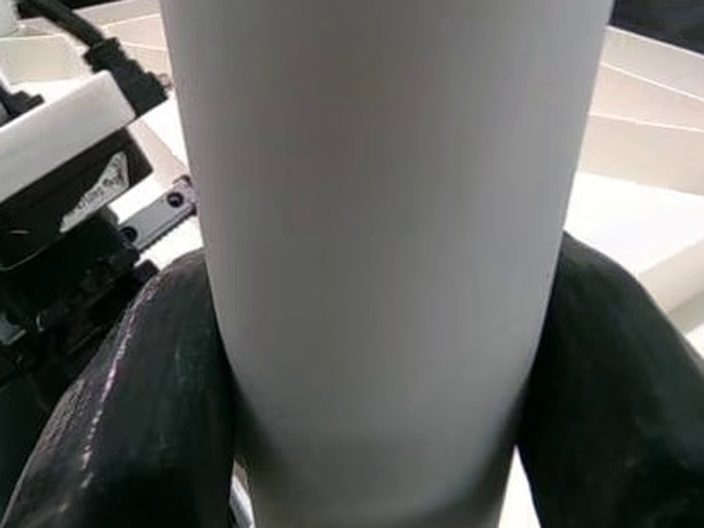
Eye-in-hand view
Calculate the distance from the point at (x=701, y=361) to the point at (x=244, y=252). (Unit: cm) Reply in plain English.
As the crow flies, the point at (x=701, y=361) to the point at (x=244, y=252) is 4.3 centimeters.
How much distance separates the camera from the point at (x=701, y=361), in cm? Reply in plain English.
The estimated depth of the point at (x=701, y=361) from the camera is 6.5 centimeters.
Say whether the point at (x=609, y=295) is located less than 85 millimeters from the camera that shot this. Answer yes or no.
yes
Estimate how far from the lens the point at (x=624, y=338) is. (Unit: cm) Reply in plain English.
The range from the camera to the point at (x=624, y=338) is 6.5 centimeters.
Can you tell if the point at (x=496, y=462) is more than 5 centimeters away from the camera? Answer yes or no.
yes
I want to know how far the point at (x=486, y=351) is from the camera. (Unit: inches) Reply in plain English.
The range from the camera to the point at (x=486, y=351) is 2.5 inches.
